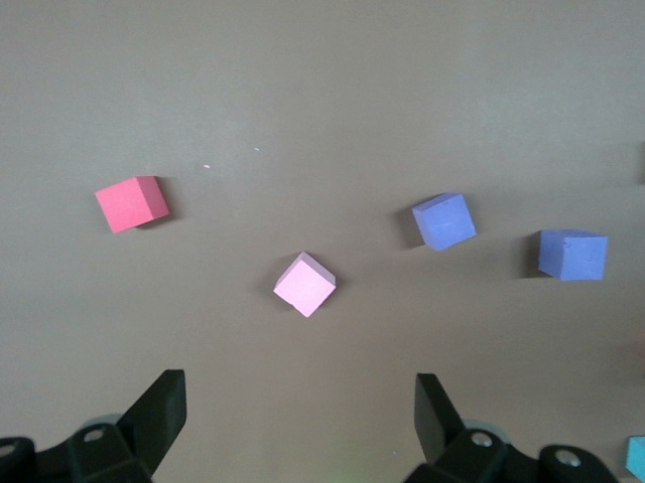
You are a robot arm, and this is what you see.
in the cam frame, jaws up or down toward the light blue block at (x=444, y=220)
In the camera picture, the jaws need to travel toward the light blue block at (x=444, y=220) by going up.

How long is a straight line from the fingertips to the pink block at (x=307, y=282)? No need to be exact.
Distance from the claw tips to the pink block at (x=307, y=282) is estimated at 37 cm.

does the gripper need to shift right to line up with the light blue block at (x=444, y=220)
yes

